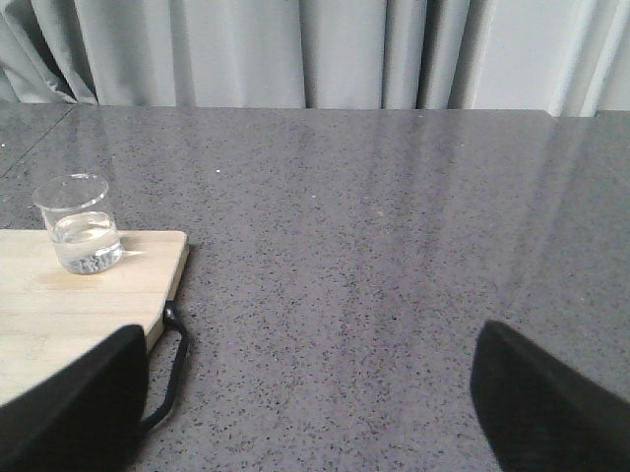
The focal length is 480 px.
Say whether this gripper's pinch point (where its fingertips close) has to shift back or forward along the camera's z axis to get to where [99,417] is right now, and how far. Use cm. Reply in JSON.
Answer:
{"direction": "back", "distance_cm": 2.8}

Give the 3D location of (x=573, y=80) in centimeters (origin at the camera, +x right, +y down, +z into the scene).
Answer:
(35.0, -20.1, 67.0)

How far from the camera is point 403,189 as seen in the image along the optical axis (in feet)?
1.672

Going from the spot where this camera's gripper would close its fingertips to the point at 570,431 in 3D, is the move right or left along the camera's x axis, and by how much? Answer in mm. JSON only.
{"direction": "right", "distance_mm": 40}

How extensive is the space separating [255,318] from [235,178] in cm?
21.1

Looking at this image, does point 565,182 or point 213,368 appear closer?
point 213,368

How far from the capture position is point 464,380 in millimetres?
309

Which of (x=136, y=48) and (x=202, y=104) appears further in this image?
(x=202, y=104)

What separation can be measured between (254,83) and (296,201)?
10.45 inches

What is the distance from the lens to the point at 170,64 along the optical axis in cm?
67.4

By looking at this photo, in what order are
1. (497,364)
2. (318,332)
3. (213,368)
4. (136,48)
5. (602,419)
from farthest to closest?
(136,48), (318,332), (213,368), (497,364), (602,419)

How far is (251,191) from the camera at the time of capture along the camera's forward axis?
0.498 meters

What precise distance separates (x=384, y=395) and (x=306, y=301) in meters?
0.096

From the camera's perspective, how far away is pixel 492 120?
66.9 cm

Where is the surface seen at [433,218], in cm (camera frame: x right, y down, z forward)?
(11.0, -0.7, 46.4)

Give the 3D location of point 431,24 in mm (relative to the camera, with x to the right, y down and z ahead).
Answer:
(151, -270, 649)

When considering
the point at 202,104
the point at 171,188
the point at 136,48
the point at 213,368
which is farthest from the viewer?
the point at 202,104

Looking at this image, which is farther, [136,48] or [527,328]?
[136,48]

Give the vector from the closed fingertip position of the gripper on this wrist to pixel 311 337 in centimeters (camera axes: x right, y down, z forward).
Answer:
(-0.6, 4.6, 21.8)

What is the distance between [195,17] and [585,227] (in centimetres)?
53.8

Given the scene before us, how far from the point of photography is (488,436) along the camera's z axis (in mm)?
109

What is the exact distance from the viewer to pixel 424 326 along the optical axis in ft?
1.137

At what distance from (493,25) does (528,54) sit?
0.221ft

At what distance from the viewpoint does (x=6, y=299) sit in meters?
0.335

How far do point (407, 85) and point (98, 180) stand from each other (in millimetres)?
461

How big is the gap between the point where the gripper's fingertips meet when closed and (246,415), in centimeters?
19.0

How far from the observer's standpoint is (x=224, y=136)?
1.997ft
